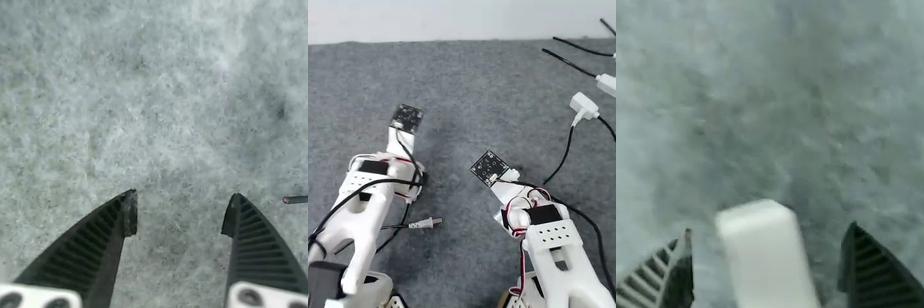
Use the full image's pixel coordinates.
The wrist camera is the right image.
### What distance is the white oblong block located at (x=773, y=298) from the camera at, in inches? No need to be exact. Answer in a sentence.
The distance between the lens and the white oblong block located at (x=773, y=298) is 5 inches.

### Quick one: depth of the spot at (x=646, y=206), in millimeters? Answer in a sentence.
The estimated depth of the spot at (x=646, y=206) from the camera is 155 millimeters.

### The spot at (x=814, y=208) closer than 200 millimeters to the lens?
yes

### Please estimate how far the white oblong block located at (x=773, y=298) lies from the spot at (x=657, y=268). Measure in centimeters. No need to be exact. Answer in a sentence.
The spot at (x=657, y=268) lies at a distance from the white oblong block located at (x=773, y=298) of about 4 centimeters.

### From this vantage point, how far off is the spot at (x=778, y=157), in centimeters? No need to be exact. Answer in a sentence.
The spot at (x=778, y=157) sits 16 centimeters from the camera.

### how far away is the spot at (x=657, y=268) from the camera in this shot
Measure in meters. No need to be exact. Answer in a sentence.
In this image, the depth of the spot at (x=657, y=268) is roughly 0.11 meters.

